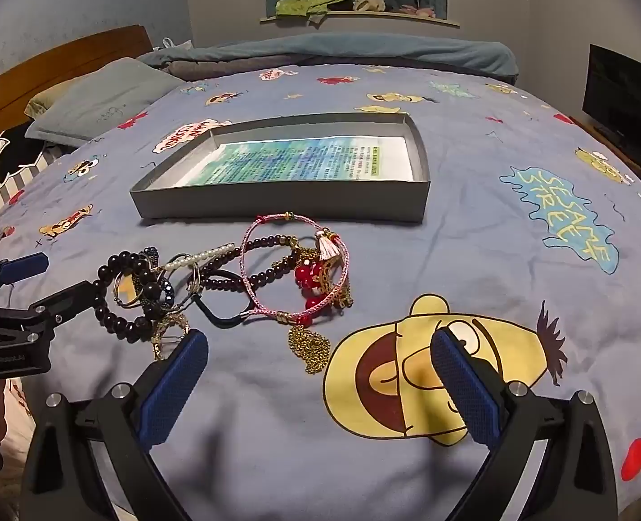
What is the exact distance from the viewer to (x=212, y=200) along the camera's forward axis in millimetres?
224

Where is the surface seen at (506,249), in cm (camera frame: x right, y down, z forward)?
(14.2, -0.8, 17.7)

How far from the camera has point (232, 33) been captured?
1677 millimetres

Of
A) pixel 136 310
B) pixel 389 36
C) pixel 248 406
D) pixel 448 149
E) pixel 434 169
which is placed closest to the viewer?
pixel 248 406

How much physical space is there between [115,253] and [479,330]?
12.47 inches

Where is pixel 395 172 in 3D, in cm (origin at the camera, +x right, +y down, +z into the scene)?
(7.6, -8.9, 26.4)

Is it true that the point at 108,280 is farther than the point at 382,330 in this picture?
Yes

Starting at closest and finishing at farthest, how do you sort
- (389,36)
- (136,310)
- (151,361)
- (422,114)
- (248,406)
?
1. (248,406)
2. (151,361)
3. (136,310)
4. (422,114)
5. (389,36)

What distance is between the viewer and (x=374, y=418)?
122 mm

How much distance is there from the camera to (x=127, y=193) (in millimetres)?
324

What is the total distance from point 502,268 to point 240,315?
17.3cm

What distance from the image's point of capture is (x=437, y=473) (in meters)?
0.094

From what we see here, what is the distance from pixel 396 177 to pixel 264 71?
3.184 ft

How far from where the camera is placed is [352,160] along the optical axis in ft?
0.960

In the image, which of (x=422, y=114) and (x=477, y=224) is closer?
(x=477, y=224)

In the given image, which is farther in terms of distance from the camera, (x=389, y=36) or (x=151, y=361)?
(x=389, y=36)

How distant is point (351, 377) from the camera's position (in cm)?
13.3

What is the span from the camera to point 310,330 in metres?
0.154

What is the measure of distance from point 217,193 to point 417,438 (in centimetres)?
22.4

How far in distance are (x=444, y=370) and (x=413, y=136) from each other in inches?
10.29

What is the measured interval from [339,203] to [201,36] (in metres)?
2.649

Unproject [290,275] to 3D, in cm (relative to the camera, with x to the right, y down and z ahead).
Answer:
(-1.9, 1.0, 17.9)

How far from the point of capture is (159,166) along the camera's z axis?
0.289 meters
